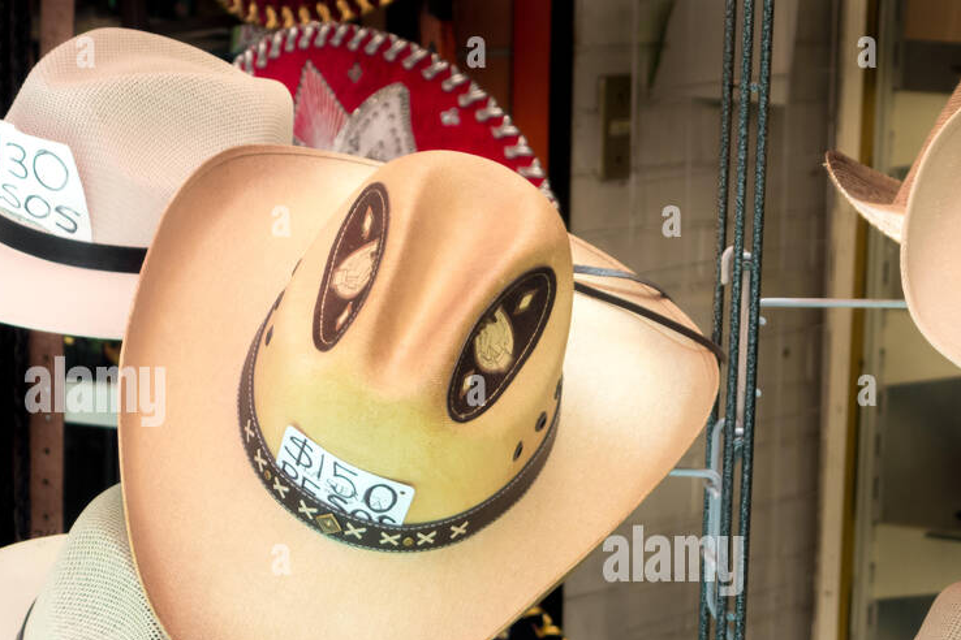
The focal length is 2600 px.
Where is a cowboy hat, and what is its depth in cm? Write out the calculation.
Pixel: (384, 416)
Edges: (160, 619), (577, 240)
Span in the image = √((577 − 160)² + (619 − 240)²) = 563 px
True span ≈ 28.2 cm
Depth = focal length × true span ÷ span in the image = 2600 × 28.2 ÷ 563 = 130.2 cm
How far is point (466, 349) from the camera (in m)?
1.25
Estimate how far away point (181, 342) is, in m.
1.36
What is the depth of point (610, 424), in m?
1.39
